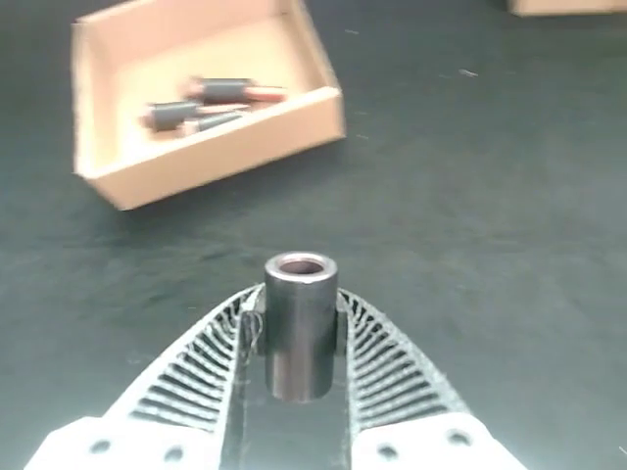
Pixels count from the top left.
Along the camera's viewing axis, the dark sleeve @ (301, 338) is 4.6 inches out.
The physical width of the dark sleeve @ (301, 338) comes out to 0.8 inches.
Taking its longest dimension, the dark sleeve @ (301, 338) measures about 1.6 inches.
